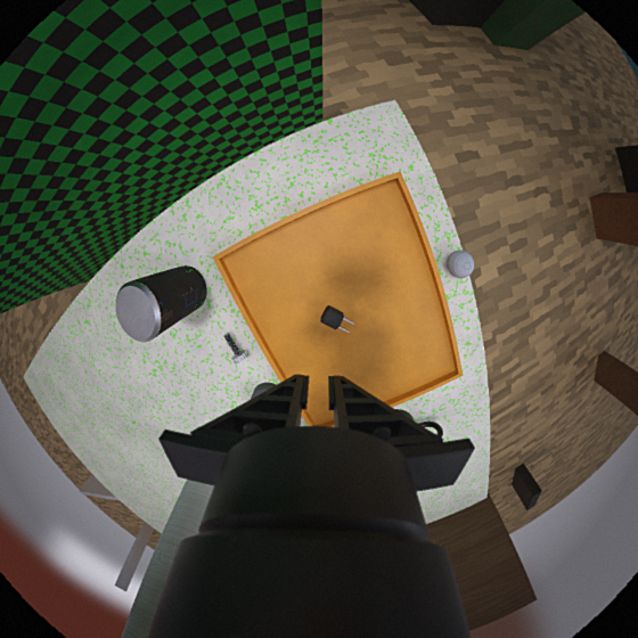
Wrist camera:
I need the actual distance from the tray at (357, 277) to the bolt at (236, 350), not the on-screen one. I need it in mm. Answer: 191 mm
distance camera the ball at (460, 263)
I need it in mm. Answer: 274 mm
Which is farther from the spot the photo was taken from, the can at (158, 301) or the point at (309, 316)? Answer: the point at (309, 316)
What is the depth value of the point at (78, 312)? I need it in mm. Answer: 341 mm
